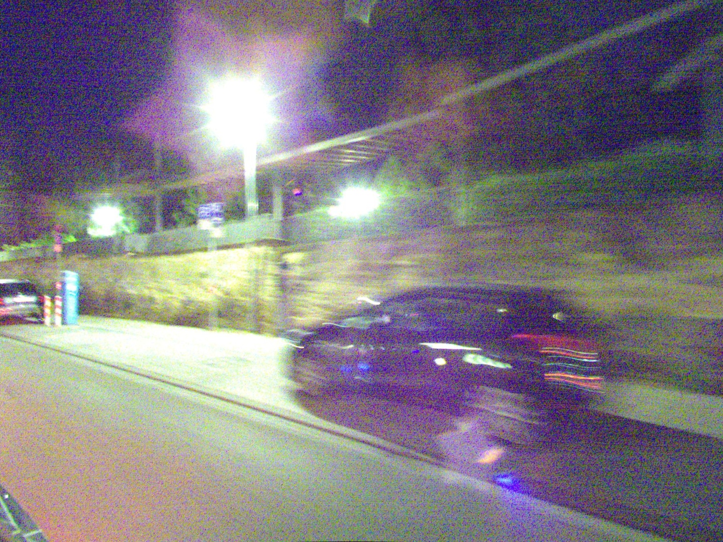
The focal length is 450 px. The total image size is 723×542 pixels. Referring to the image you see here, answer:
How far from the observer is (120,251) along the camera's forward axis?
19149 millimetres

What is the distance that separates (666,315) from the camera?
6.60 meters

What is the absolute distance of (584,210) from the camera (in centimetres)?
749

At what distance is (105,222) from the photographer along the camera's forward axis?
29.1 metres

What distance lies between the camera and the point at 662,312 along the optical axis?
668 centimetres

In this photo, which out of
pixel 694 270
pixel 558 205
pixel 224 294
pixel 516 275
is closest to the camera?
pixel 694 270

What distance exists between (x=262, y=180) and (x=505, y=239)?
23.9 meters

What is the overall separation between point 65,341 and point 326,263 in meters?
7.07

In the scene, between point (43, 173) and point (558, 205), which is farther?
point (43, 173)

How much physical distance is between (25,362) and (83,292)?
11450 millimetres

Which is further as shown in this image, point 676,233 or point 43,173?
point 43,173

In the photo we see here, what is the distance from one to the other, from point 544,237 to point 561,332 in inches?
165

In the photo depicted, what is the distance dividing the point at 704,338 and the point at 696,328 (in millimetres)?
395

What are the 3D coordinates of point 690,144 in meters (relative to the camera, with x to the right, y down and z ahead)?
(5.59, -2.10, 7.76)

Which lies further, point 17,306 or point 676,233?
point 17,306

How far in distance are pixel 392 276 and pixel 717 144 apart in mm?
5957

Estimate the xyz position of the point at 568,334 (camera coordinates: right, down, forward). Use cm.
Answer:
(182, 55, 401)

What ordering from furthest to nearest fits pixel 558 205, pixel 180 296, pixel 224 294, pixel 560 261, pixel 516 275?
pixel 180 296 → pixel 224 294 → pixel 558 205 → pixel 516 275 → pixel 560 261

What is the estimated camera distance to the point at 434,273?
30.0 ft

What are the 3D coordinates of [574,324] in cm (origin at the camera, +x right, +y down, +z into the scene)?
(192, 47, 410)

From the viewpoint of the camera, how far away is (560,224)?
7.69 m

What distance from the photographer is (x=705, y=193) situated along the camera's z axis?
21.3 feet

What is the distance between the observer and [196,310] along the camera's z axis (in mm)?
14263
